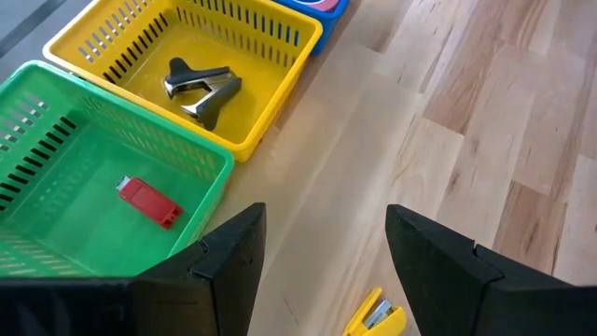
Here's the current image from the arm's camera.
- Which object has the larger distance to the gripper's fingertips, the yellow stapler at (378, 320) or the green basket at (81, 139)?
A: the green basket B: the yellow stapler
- A
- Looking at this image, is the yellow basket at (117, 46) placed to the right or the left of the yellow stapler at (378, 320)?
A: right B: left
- B
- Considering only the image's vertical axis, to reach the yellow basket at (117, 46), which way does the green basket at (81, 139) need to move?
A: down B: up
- B
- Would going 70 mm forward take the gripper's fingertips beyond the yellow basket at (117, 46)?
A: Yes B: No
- B
